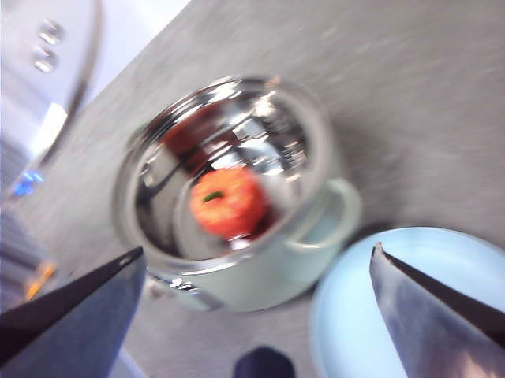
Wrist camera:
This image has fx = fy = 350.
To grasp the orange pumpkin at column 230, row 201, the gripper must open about 77 millimeters.
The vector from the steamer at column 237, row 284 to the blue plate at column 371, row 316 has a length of 141 millimeters.
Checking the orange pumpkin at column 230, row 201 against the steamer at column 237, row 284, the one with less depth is the steamer.
